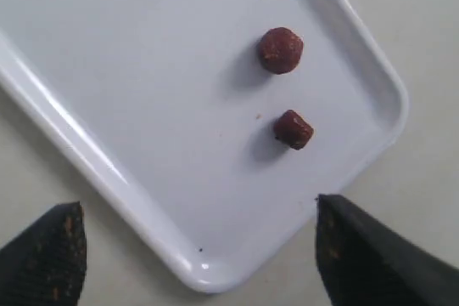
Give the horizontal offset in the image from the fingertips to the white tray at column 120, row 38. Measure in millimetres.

Left by 46 mm

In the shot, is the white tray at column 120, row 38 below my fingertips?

No

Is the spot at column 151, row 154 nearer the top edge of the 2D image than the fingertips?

Yes

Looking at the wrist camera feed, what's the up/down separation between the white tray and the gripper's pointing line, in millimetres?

Up by 28 mm

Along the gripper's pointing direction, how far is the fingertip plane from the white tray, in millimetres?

152 mm

